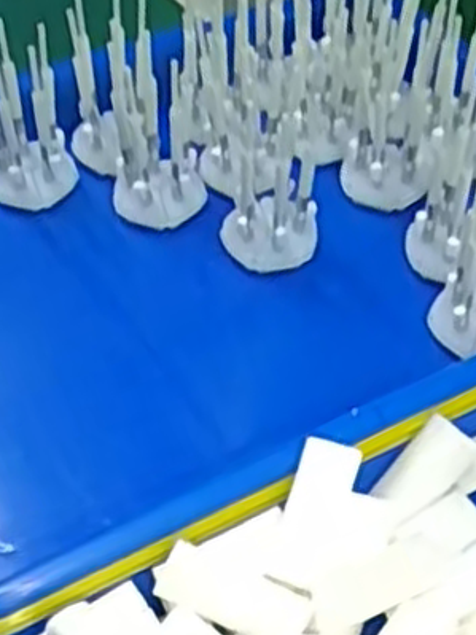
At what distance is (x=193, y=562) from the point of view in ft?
1.022

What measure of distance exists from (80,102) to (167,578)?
23.9 centimetres

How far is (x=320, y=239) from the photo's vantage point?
0.439m

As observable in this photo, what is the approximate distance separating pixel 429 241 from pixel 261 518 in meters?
0.157

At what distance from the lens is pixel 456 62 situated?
18.17 inches

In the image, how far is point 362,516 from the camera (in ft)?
1.039

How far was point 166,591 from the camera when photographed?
0.304 m

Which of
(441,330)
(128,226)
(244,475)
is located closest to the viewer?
(244,475)

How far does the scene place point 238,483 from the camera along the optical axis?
323mm

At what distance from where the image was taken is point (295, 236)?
1.402 feet

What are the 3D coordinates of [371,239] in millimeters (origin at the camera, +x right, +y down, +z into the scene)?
(57, -32, 447)

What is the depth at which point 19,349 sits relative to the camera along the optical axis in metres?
0.414

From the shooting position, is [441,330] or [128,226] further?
[128,226]

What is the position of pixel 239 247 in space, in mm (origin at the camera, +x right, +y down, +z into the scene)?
(1, -28, 429)

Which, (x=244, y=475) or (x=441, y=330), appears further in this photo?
(x=441, y=330)

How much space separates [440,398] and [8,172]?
20.9cm

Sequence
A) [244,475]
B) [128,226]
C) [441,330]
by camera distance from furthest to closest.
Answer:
[128,226]
[441,330]
[244,475]

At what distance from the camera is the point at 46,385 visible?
0.398 m

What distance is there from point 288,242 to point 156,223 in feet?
0.199

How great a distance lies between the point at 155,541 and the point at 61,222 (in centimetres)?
19.5

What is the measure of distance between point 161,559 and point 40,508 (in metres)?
0.060

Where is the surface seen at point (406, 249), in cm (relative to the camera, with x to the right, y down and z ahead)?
(6.9, -2.7, 43.2)
